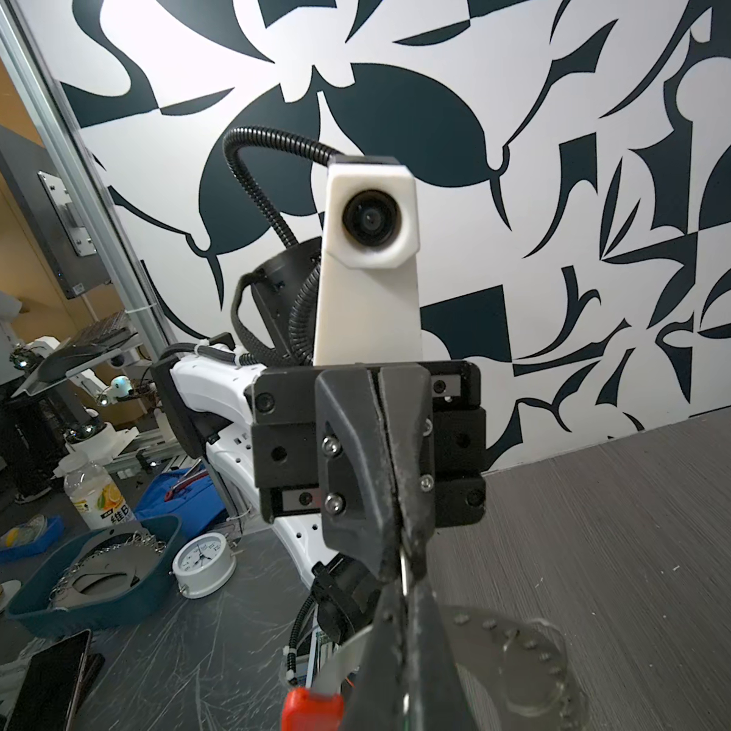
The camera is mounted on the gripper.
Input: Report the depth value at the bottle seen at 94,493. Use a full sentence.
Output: The depth at the bottle seen at 94,493 is 0.724 meters.
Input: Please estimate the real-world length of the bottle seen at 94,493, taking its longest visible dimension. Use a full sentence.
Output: In the real world, the longest dimension of the bottle seen at 94,493 is about 0.139 meters.
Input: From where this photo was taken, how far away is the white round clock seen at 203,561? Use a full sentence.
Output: The white round clock seen at 203,561 appears at a camera distance of 0.637 meters.
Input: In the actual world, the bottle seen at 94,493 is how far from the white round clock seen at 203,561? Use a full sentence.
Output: Taking depth into account, the bottle seen at 94,493 and the white round clock seen at 203,561 are 0.263 meters apart.
